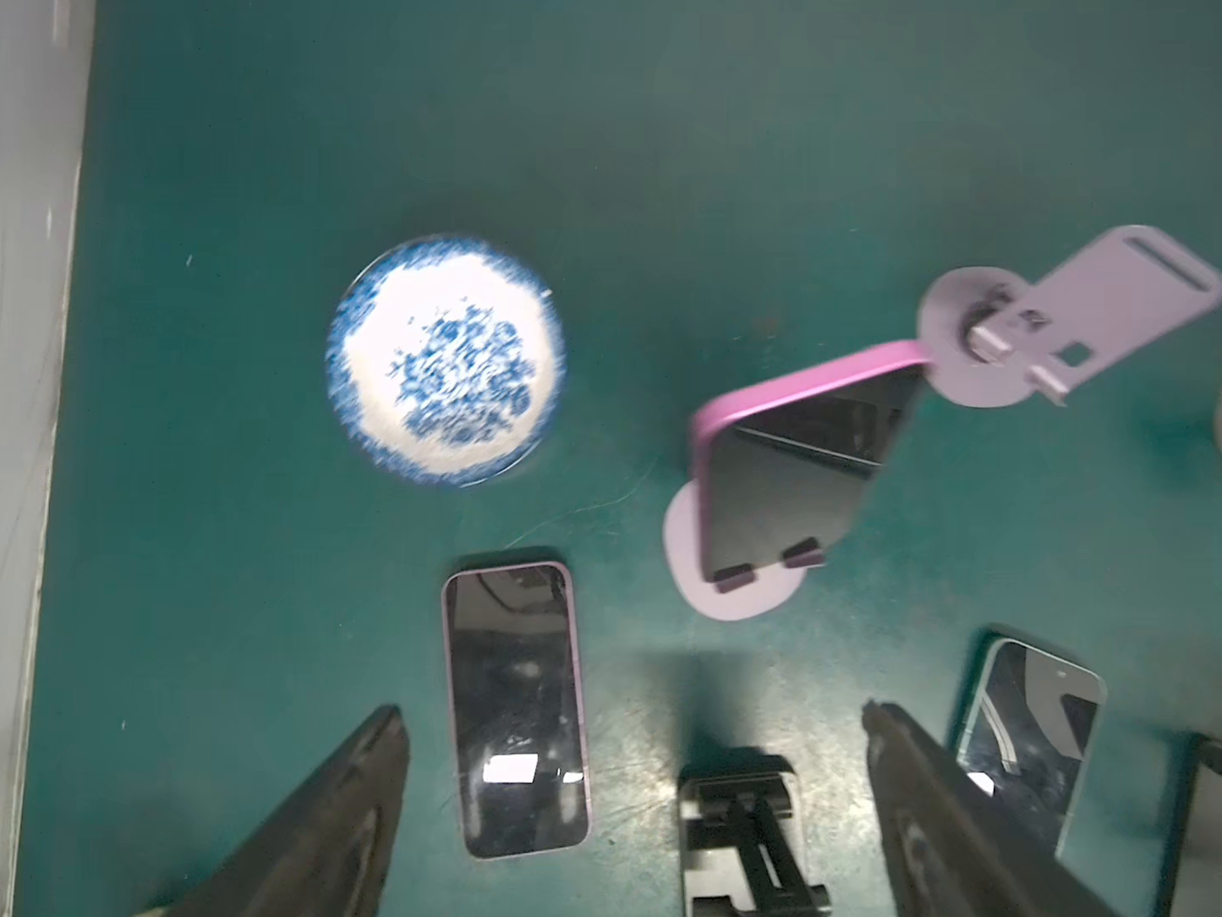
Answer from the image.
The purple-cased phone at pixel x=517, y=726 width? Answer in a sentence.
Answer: The breadth of the purple-cased phone at pixel x=517, y=726 is about 2.9 inches.
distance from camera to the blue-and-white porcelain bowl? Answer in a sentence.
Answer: The camera is separated from the blue-and-white porcelain bowl by 12.8 inches.
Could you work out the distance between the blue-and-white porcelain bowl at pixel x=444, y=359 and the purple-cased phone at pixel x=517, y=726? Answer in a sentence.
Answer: The distance from the blue-and-white porcelain bowl at pixel x=444, y=359 to the purple-cased phone at pixel x=517, y=726 is 7.8 inches.
